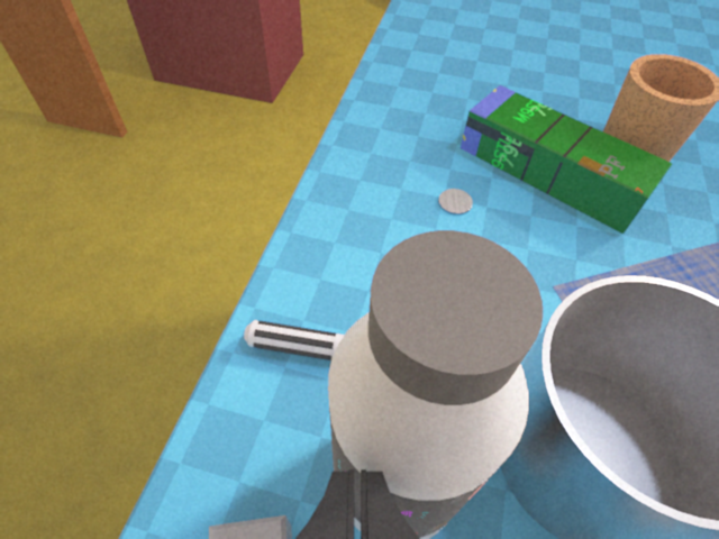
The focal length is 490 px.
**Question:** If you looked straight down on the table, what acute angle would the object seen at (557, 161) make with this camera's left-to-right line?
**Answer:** 41°

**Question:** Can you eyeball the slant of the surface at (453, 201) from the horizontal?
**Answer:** 0°

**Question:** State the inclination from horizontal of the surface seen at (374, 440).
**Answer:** 67°

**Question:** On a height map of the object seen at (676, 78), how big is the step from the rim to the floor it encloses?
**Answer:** 4.4 centimetres

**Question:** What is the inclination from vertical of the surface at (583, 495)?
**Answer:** 1°

